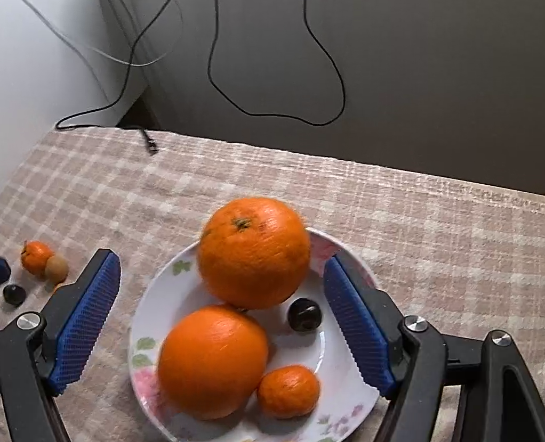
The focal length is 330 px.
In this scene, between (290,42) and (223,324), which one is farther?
(290,42)

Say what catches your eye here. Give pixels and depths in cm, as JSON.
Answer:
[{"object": "plate", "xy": [329, 431], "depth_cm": 17.2}, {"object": "tablecloth", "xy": [431, 260], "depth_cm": 25.0}, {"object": "small fruits", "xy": [40, 260], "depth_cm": 27.3}]

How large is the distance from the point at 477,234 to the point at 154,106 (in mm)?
716

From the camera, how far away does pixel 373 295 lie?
92 millimetres

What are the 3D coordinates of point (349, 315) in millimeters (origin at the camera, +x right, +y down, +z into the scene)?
(23, 28, 93)

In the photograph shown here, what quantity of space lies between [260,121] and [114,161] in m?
0.373

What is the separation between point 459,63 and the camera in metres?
0.417

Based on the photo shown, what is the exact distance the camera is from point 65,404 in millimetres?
209

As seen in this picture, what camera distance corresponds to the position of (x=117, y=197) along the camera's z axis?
0.330 meters

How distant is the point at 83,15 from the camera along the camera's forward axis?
439 mm

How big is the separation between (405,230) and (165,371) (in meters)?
0.213

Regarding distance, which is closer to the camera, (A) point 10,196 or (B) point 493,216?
(B) point 493,216

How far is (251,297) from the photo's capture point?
0.636 feet

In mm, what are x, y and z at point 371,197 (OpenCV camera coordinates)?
(91, -19, 291)

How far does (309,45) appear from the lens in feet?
1.574

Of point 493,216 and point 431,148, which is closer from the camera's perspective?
point 493,216

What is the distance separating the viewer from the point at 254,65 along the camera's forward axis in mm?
545

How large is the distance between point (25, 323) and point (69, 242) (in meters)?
0.288
